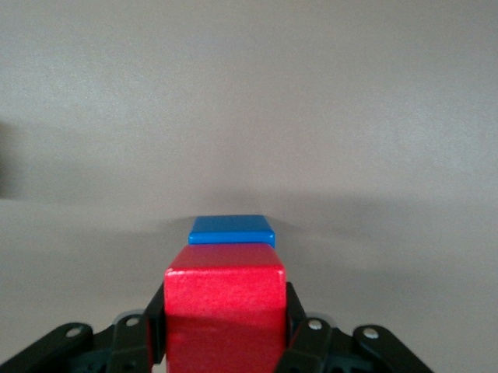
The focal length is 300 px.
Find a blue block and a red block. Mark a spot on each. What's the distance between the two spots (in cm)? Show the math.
Blue block: pixel (231, 229), depth ≈ 18.3 cm
Red block: pixel (225, 310), depth ≈ 13.0 cm
Gap across the image ≈ 2.8 cm
Depth gap = 18.3 - 13.0 = 5.3 cm
Total distance = sqrt(gap across the image^2 + depth gap^2) = sqrt(2.8^2 + 5.3^2) = 6.0 cm
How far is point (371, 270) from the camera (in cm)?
23.0
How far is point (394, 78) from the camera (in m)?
0.21
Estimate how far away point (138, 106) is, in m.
0.20
